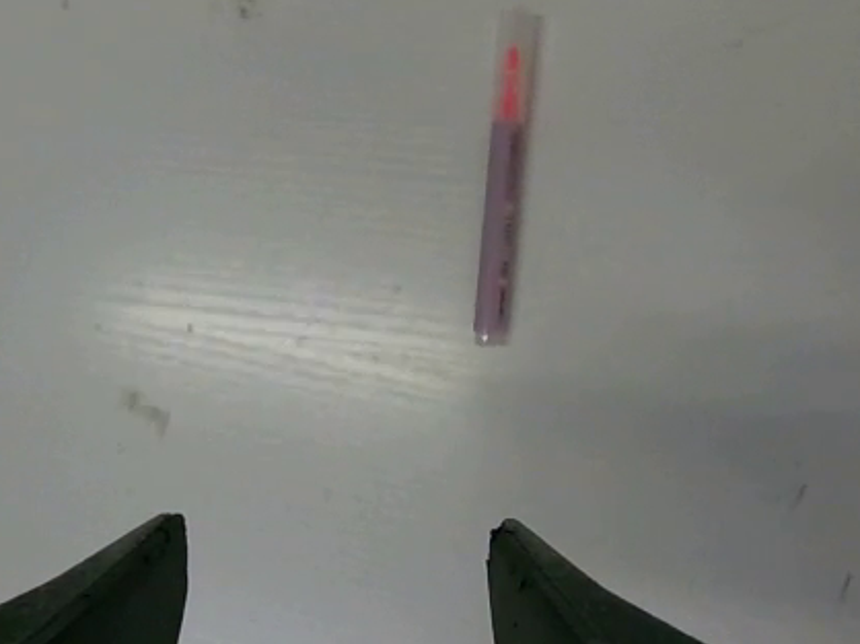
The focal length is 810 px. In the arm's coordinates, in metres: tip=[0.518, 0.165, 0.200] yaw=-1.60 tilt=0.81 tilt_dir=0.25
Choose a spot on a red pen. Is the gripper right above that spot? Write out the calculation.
Red pen: pixel (519, 27)
Where the gripper would land: (477, 439)
Gap right in the picture ≈ 0.015 m
Gap up in the picture ≈ 0.151 m
Picture right, in the arm's axes = (cos(yaw), sin(yaw)) = (cos(-1.60), sin(-1.60)) = (-0.029, -1.000)
Picture up, in the arm's axes = (-sin(yaw), cos(yaw)) = (1.000, -0.029)
Move = gap right × picture right + gap up × picture up = 0.015 × (-0.029, -1.000) + 0.151 × (1.000, -0.029) = (0.151, -0.019) m
Target = tip + move = (0.518, 0.165) + (0.151, -0.019) = (0.669, 0.146) m
Distance to move = √(0.151² + (-0.019)²) = 0.152 m
Lined up (within 0.02 m)? 0.152 ≥ 0.02, so no
